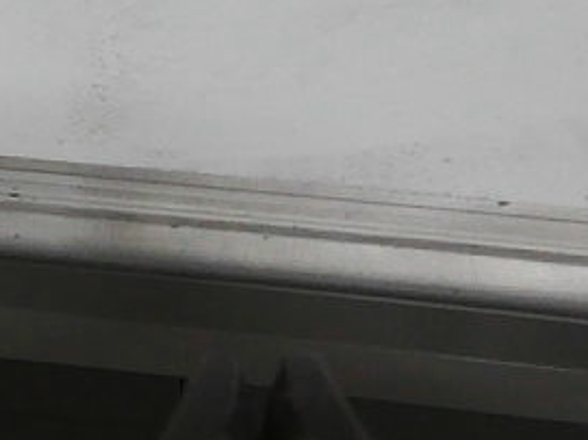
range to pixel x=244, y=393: 10 centimeters
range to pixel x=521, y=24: 21 centimeters
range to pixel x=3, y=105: 21 centimeters
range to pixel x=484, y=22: 21 centimeters
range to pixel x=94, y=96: 21 centimeters
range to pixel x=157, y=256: 21 centimeters
